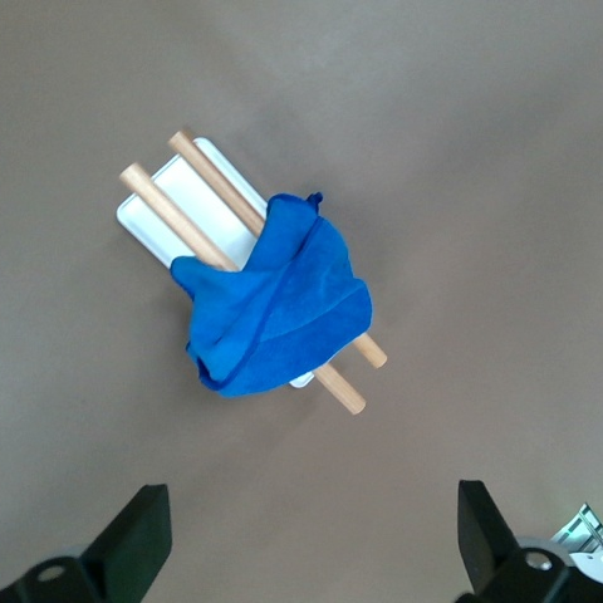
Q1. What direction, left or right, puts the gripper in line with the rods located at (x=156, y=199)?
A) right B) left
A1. B)

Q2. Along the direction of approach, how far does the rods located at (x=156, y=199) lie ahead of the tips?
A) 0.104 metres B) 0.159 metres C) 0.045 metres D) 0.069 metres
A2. B)

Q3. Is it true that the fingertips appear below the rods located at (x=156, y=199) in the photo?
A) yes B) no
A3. A)

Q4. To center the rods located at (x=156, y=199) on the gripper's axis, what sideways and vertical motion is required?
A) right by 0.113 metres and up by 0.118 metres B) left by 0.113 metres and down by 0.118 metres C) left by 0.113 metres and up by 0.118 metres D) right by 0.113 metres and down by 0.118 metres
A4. C)

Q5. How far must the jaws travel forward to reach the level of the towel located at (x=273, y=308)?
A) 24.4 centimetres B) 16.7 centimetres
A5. B)

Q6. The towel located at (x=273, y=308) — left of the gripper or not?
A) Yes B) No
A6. A)

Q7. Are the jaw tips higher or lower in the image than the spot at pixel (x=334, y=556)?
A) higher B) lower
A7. A)

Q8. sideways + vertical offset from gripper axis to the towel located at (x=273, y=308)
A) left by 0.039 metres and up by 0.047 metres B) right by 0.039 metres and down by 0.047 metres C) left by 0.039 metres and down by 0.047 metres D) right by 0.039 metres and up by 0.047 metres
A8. A)

